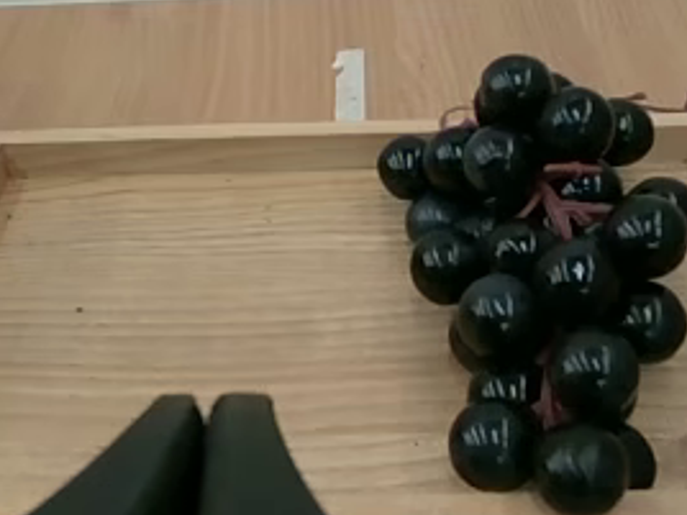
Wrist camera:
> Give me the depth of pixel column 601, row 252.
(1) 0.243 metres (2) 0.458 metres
(1)
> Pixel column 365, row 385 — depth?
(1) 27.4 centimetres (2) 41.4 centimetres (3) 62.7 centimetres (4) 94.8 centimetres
(1)
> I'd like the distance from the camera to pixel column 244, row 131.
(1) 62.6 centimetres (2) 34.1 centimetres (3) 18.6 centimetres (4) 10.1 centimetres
(2)
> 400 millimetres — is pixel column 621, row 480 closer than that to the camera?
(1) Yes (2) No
(1)
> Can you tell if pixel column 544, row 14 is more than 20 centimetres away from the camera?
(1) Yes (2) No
(1)
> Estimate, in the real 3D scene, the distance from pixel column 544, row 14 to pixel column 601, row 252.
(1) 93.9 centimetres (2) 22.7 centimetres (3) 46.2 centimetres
(2)
